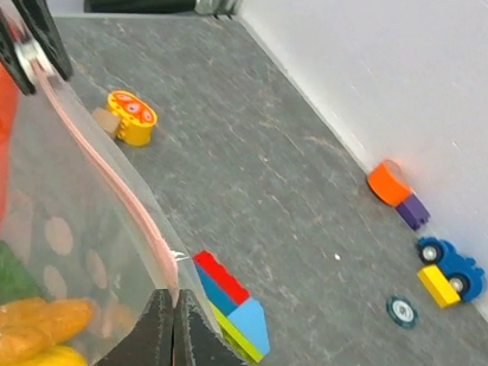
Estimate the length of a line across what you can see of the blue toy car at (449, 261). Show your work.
Real span ≈ 9.1 cm
Opposite edges: (424, 237), (481, 292)
Apparent span = √((481 − 424)² + (292 − 237)²) = 79 px
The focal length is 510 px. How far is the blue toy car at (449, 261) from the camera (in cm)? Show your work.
Depth = focal length × real span / apparent span = 510 × 9.1 / 79 = 58.7 cm
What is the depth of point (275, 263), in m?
0.560
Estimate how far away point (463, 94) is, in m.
0.619
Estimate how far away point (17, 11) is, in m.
0.178
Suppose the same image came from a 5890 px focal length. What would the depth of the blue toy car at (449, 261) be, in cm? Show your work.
Depth = focal length × real span / apparent span = 5890 × 9.1 / 79 = 678.5 cm
